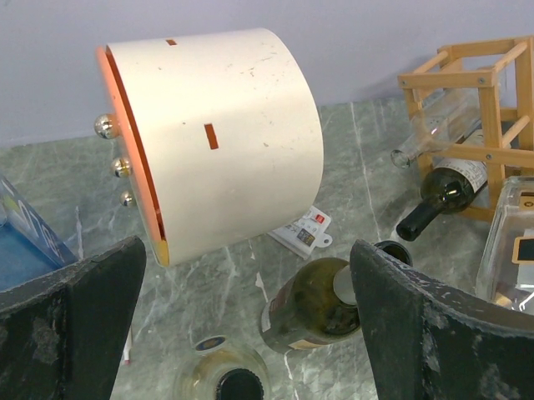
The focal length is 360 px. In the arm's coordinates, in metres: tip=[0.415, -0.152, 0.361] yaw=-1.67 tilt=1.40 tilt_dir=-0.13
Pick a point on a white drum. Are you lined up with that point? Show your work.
White drum: at (214, 125)
Going straight down, the gripper lands at: (202, 349)
Offset right in the image: about -0.017 m, ignoring height (the point only appears right of the landing spot because of the viewpoint)
Offset up in the image: about 0.147 m
Image right, in the arm's axes = (cos(yaw), sin(yaw)) = (cos(-1.67), sin(-1.67)) = (-0.099, -0.995)
Image up, in the arm's axes = (-sin(yaw), cos(yaw)) = (0.995, -0.099)
Move = offset right * image right + offset up * image up = -0.017 * (-0.099, -0.995) + 0.147 * (0.995, -0.099) = (0.148, 0.002) m
Goal = tip + move = (0.415, -0.152) + (0.148, 0.002) = (0.563, -0.150) m
Distance to move = sqrt(0.148^2 + 0.002^2) = 0.148 m
Lined up (within 0.02 m)? 0.148 >= 0.02, so no
